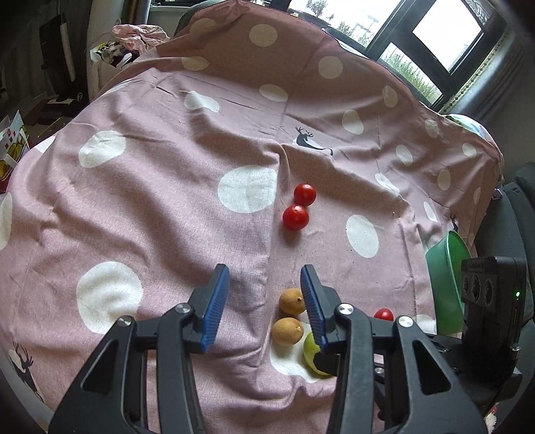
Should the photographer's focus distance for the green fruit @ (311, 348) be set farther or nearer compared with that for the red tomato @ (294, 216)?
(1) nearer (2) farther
(1) nearer
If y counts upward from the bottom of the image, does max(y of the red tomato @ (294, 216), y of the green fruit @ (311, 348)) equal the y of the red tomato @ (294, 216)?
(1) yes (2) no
(1) yes
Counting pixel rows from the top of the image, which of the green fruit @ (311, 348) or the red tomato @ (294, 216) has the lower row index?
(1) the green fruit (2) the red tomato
(2) the red tomato
